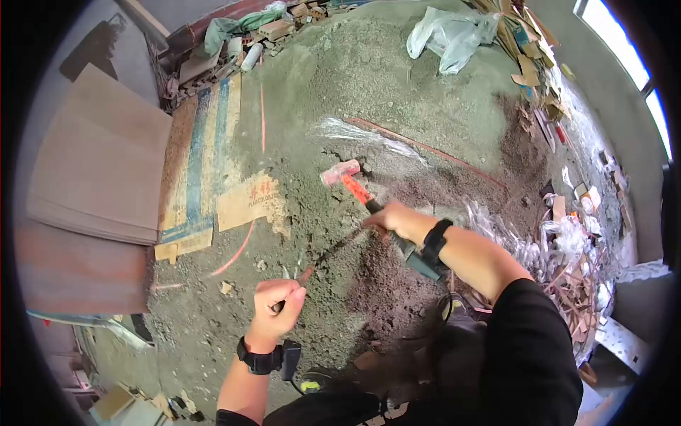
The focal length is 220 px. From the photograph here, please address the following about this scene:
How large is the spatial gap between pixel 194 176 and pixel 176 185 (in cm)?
13.3

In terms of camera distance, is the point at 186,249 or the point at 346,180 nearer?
the point at 346,180

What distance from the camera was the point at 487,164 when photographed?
0.671m

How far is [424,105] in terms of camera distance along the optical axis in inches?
26.97

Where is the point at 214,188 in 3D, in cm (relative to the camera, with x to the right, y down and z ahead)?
(-54.3, -11.5, 77.9)

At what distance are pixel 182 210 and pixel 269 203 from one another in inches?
19.44

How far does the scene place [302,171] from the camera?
27.61 inches

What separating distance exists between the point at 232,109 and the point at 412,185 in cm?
90.2

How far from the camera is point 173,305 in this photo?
69.6 cm

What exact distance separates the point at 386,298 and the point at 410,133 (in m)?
0.548

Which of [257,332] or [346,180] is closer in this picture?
[257,332]

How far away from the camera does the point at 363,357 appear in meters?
0.577

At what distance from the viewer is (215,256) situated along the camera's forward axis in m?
0.705

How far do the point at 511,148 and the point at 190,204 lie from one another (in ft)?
4.496

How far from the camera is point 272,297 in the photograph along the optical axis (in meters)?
0.241

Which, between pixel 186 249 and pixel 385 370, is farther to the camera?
pixel 186 249

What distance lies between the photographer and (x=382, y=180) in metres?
0.617

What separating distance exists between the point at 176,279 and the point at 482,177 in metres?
1.302

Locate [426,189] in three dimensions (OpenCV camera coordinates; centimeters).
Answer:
(24.2, -7.9, 62.1)

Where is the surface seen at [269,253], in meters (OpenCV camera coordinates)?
(-0.249, 0.122, 0.678)

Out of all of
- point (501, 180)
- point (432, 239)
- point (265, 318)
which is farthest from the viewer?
point (501, 180)

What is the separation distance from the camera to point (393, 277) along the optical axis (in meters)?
0.579

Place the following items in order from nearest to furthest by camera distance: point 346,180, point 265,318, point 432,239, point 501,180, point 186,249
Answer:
point 265,318 < point 432,239 < point 346,180 < point 501,180 < point 186,249
